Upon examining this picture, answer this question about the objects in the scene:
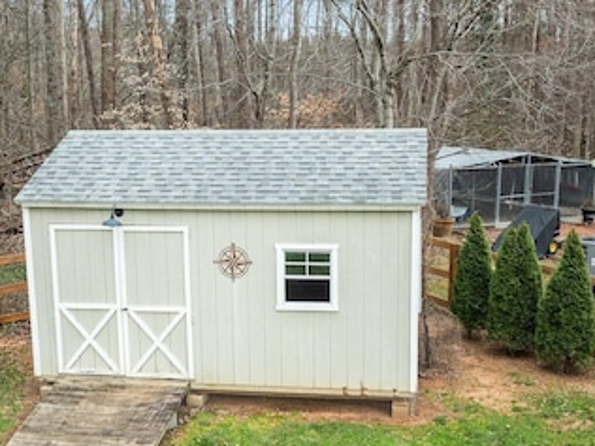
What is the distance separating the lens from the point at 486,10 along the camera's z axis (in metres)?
13.0

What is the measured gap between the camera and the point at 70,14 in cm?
2610

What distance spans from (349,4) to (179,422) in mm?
7144

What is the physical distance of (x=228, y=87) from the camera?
935 inches

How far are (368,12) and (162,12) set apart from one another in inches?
515

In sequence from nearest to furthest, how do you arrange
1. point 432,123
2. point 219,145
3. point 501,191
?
point 219,145, point 432,123, point 501,191

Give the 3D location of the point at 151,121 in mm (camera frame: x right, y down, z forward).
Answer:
(-3388, -2335, 16956)

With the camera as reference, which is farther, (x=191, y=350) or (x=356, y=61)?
(x=356, y=61)

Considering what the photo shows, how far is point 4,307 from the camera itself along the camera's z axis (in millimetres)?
11863

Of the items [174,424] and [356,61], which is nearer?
[174,424]

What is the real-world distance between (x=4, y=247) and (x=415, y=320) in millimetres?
11095

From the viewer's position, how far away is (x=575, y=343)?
895cm

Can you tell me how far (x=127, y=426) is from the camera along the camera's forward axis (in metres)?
7.31

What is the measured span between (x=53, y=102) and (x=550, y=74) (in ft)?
45.0

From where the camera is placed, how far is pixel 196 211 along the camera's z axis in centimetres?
799

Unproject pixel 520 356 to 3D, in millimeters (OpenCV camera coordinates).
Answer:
(2992, 1808, 9899)

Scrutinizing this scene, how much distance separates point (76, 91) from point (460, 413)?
20.5 m

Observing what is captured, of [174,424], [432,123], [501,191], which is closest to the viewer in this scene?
[174,424]

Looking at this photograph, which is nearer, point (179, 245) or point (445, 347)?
point (179, 245)

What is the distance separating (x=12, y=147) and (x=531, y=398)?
47.8ft

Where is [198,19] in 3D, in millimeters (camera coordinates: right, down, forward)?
(-2772, -5631, 20618)

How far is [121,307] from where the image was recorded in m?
8.22

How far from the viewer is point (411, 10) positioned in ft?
41.9
